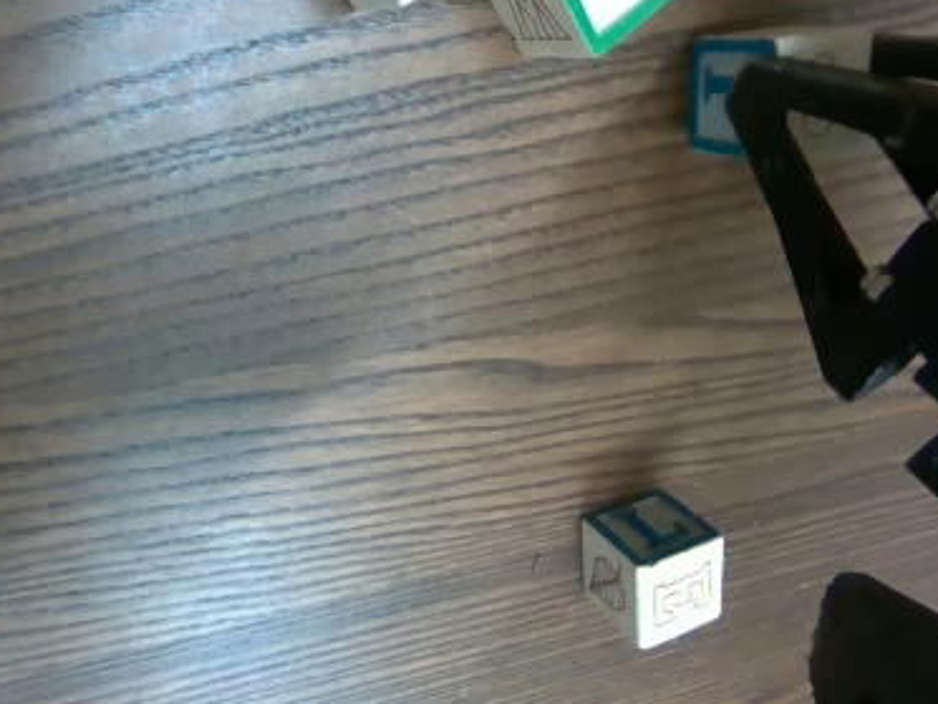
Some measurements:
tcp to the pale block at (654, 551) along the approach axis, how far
11.1 centimetres

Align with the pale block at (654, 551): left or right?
right

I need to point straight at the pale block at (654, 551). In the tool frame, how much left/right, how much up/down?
right: 8.1 centimetres / down: 8.8 centimetres

